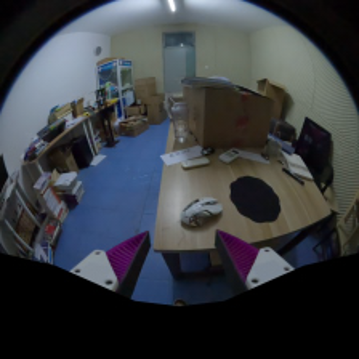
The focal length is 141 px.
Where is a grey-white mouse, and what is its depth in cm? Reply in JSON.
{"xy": [201, 210], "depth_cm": 36.5}
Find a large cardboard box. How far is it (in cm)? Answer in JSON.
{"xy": [228, 112], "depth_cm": 57.3}
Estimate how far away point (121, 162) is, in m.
1.949
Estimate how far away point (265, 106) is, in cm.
55.2
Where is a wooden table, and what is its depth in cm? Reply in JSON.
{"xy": [241, 229], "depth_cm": 35.2}
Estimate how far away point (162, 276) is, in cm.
81.5
